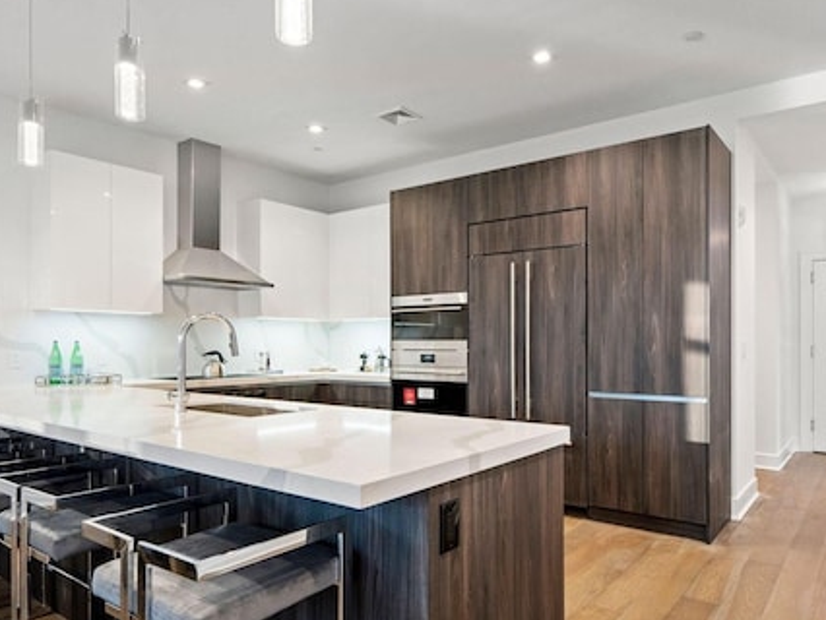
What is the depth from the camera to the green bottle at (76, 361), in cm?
416.0
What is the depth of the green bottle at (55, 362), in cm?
405.9
